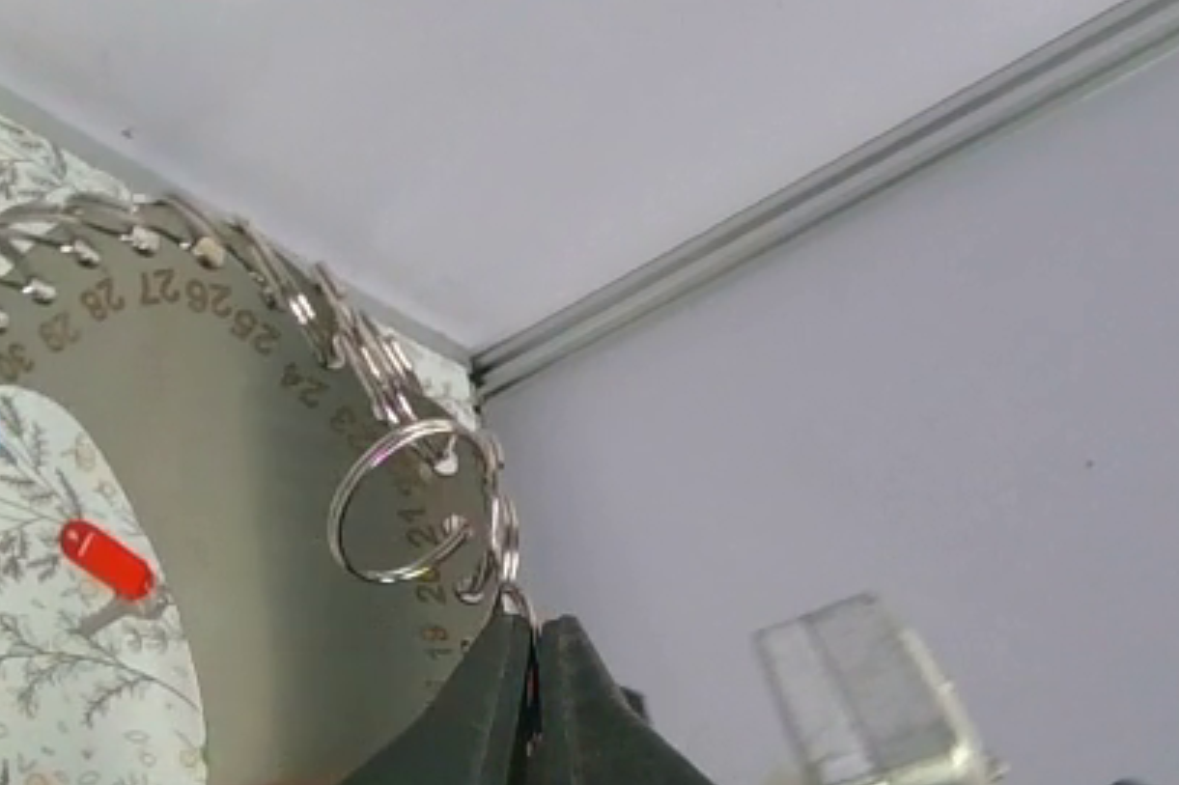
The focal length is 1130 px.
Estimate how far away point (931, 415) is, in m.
0.74
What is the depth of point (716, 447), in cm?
82.5
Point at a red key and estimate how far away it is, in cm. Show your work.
Location: (91, 546)
Opposite edges: (62, 527), (149, 591)
Size in the image = √((149 − 62)² + (591 − 527)²) = 108 px
Actual size ≈ 4.8 cm
Distance from the camera = focal length × actual size ÷ size in the image = 1130 × 4.8 ÷ 108 = 50.2 cm
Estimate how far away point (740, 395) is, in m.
0.82
